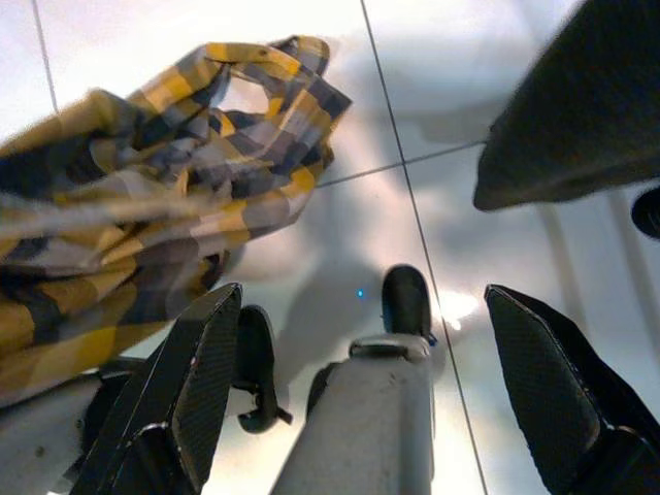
Tell me the depth offset from pixel <585, 360> to pixel <413, 26>.
Answer:
57 centimetres
Let me check the distance from pixel <413, 26> to pixel <217, 133>.
Answer:
35 centimetres
Give the depth of pixel <217, 133> relative to the camera.
Answer:
64 centimetres
What's the z-distance of pixel <450, 459> from the camera?
Answer:
61 centimetres
What distance separates pixel <161, 455> from the camera?
Answer:
7 centimetres
Tell me the distance from the viewpoint to pixel <424, 269>.
Answer:
63 centimetres
